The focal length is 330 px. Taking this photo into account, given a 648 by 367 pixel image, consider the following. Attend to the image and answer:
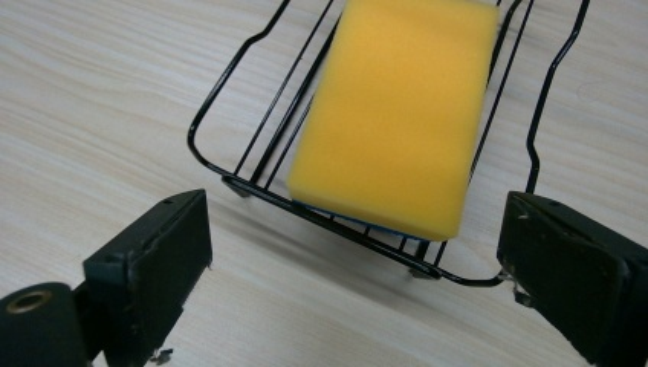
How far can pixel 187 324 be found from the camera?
17.8 cm

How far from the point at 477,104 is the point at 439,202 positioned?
4.7 cm

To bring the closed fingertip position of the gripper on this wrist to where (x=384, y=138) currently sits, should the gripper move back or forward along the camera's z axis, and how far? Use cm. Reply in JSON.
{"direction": "forward", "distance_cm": 2.2}

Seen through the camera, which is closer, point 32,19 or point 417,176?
point 417,176

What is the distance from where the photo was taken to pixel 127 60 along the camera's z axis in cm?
22.5

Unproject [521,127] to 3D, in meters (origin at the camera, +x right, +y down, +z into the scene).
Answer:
(0.126, -0.035, 0.209)

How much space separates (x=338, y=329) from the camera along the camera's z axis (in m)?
0.177

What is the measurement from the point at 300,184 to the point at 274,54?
0.133 metres

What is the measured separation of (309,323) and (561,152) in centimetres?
18.4

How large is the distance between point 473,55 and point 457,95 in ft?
0.070

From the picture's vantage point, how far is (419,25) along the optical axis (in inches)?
5.84

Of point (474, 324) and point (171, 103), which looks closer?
point (474, 324)

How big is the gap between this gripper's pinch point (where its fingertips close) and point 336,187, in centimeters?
1.7

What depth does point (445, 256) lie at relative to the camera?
0.616 ft

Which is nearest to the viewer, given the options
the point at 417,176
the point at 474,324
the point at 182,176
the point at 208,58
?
the point at 417,176

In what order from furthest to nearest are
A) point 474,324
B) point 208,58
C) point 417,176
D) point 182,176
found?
point 208,58, point 182,176, point 474,324, point 417,176

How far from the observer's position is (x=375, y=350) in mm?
174

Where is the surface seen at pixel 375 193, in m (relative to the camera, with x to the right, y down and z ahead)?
(0.020, 0.004, 0.128)

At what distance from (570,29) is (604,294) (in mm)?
243

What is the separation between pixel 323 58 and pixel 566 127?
0.534 feet

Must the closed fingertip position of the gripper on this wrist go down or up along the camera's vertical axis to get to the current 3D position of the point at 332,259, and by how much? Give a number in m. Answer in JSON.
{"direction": "down", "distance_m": 0.036}

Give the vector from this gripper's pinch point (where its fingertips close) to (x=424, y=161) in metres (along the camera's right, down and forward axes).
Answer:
(0.031, -0.015, 0.019)

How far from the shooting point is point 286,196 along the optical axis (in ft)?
0.649

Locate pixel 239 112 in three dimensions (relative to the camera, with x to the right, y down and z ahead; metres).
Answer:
(-0.054, -0.045, 0.213)

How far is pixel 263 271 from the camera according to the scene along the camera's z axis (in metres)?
0.186

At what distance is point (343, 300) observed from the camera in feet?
0.595
